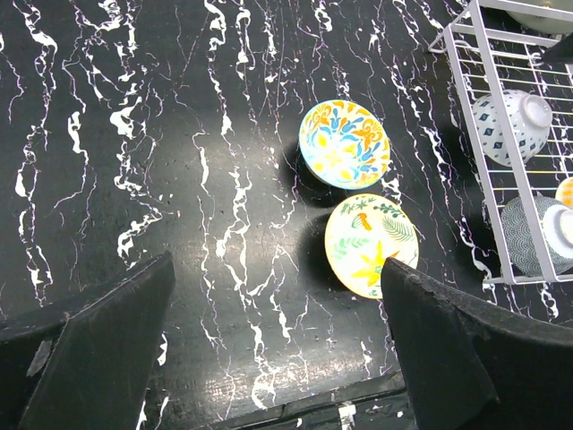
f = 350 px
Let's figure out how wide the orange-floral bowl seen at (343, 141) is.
4.2 inches

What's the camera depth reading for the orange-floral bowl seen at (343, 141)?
19.0 inches

